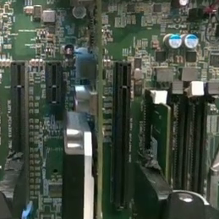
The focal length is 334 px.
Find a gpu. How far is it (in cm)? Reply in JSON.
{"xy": [79, 170], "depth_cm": 13.5}
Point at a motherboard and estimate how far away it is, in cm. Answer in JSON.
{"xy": [216, 51], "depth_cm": 20.1}
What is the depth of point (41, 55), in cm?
20.2
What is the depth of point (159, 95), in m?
0.185
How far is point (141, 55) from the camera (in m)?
0.202
